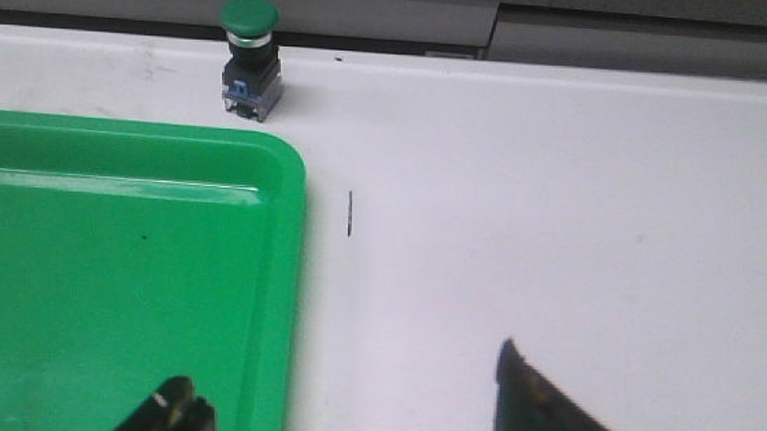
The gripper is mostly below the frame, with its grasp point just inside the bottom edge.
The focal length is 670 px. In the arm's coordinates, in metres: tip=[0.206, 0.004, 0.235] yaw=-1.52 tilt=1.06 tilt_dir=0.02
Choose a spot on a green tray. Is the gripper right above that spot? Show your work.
Green tray: pixel (92, 259)
Going straight down, the gripper lands: below the picture
Offset right in the picture ~ -0.138 m
Offset up in the picture ~ 0.193 m
Picture right, in the arm's axes = (cos(yaw), sin(yaw)) = (cos(-1.52), sin(-1.52)) = (0.051, -0.999)
Picture up, in the arm's axes = (-sin(yaw), cos(yaw)) = (0.999, 0.051)
Move = offset right * picture right + offset up * picture up = -0.138 * (0.051, -0.999) + 0.193 * (0.999, 0.051) = (0.186, 0.148) m
Goal = tip + move = (0.206, 0.004) + (0.186, 0.148) = (0.392, 0.152) m
Distance to move = sqrt(0.186**2 + 0.148**2) = 0.238 m
Lined up (within 0.02 m)? 0.238 >= 0.02, so no
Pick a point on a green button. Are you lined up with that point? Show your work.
Green button: pixel (248, 17)
Going straight down, the gripper lands: below the picture
Offset right in the picture ~ -0.052 m
Offset up in the picture ~ 0.328 m
Picture right, in the arm's axes = (cos(yaw), sin(yaw)) = (cos(-1.52), sin(-1.52)) = (0.051, -0.999)
Picture up, in the arm's axes = (-sin(yaw), cos(yaw)) = (0.999, 0.051)
Move = offset right * picture right + offset up * picture up = -0.052 * (0.051, -0.999) + 0.328 * (0.999, 0.051) = (0.325, 0.069) m
Goal = tip + move = (0.206, 0.004) + (0.325, 0.069) = (0.531, 0.073) m
Distance to move = sqrt(0.325**2 + 0.069**2) = 0.332 m
Lined up (within 0.02 m)? 0.332 >= 0.02, so no
